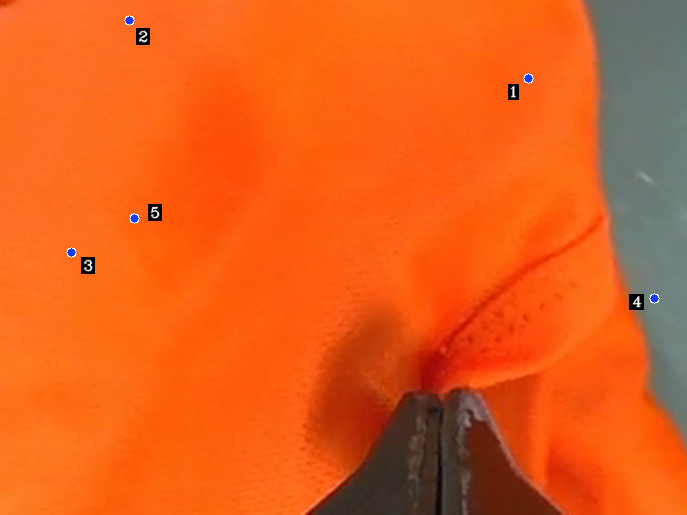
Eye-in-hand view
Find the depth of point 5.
180mm

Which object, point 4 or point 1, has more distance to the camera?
point 4

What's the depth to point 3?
183mm

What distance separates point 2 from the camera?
174mm

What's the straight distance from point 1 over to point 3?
90mm

